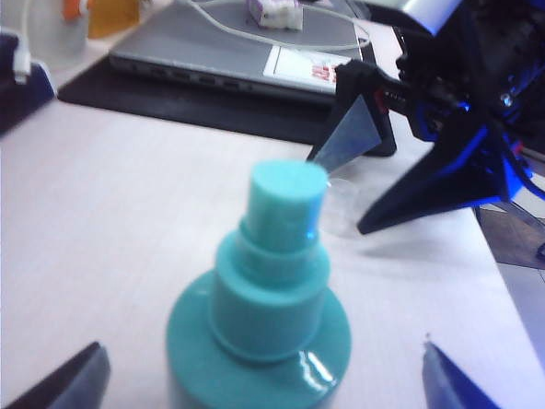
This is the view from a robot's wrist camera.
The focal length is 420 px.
Horizontal and vertical move so the jaws point at the laptop?

Left 4.2 in; up 0.4 in

what's the forward distance to the laptop from the fingertips along the gripper's axis

12.7 in

